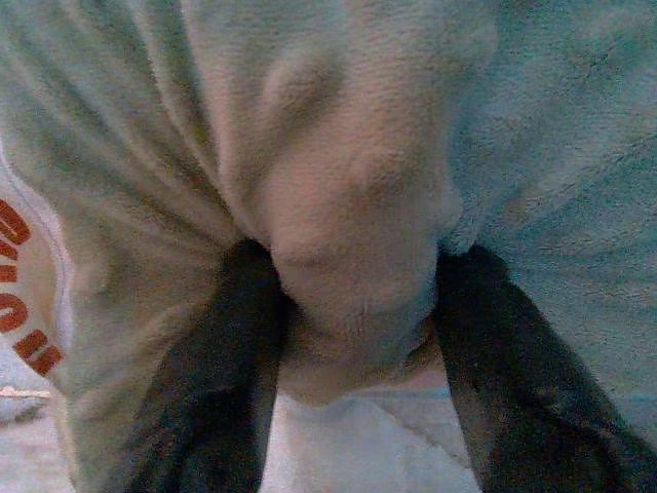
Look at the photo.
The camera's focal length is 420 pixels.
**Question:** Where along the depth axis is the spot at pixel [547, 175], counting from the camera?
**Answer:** about 7.7 centimeters

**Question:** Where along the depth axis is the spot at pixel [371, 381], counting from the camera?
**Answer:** about 9.6 centimeters

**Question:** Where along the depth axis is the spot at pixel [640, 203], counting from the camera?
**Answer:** about 8.1 centimeters

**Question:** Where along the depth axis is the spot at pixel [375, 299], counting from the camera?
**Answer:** about 7.1 centimeters

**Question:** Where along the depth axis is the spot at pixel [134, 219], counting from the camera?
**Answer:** about 9.7 centimeters

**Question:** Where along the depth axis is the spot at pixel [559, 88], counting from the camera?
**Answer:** about 6.9 centimeters

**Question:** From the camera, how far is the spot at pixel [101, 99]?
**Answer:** about 8.1 centimeters

